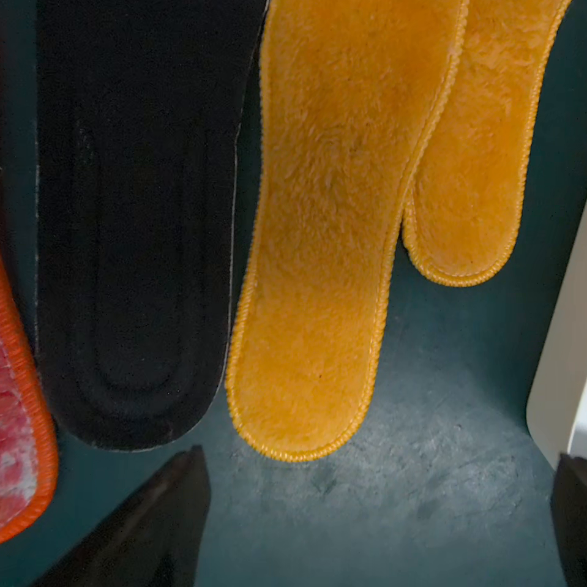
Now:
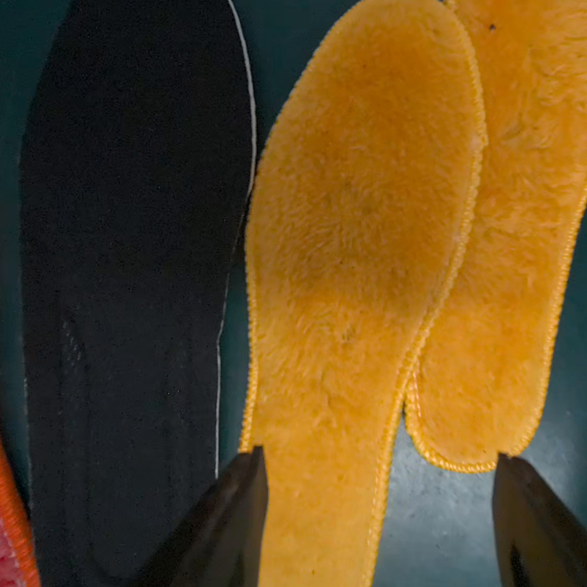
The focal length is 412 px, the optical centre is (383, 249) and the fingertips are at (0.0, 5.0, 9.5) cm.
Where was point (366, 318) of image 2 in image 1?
[371, 130]
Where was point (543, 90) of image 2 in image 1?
out of view
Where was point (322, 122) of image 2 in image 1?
out of view
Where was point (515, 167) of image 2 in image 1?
[495, 11]
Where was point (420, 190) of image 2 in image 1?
[420, 14]
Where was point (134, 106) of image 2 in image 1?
out of view
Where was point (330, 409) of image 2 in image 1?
[338, 215]
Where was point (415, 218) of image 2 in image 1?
[415, 38]
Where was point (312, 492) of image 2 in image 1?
[320, 296]
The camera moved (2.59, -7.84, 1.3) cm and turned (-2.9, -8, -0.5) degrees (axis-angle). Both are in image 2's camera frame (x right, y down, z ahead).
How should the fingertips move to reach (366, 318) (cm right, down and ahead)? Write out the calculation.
Match in image 1: (371, 130)
Lens distortion: small
Corrected for the turn = (371, 130) rotated by (2.9, 8, 0.5) degrees = (430, 106)
Parallax in y = 106 - 318 = -212 px
Pixels from centre = 106 - 249 = -143 px
Depth = (focal length * move down - pixels from centre * move ahead) / parallax = (412 * (-7.84) - (-143) * 1.3) / (-212) = (-3230.08 - (-185.9)) / (-212) = -3044.18 / (-212) = 14.4 cm
Right of the camera = (x - centre x) * depth / focal length = (366 - 383) * 14.4 / 412 = -0.6 cm
Down from the camera = (y - centre y) * depth / focal length = (318 - 249) * 14.4 / 412 = 2.4 cm
From the fingertips = (right, down, depth) - fingertips = (-0.6, 2.4, 14.4) - (0.0, 5.0, 9.5) = (-0.6, -2.6, 4.9) cm
Between the fingers? no
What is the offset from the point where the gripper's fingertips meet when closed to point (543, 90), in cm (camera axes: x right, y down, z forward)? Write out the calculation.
Match in image 1: out of view, so can't triangulate
Depth ~ 14.6 cm
Right of the camera ~ 5.7 cm
Down from the camera ~ -5.3 cm
From the fingertips = (right, down, depth) - fingertips = (5.7, -5.3, 14.6) - (0.0, 5.0, 9.5) = (5.7, -10.3, 5.1) cm
Between the fingers? no
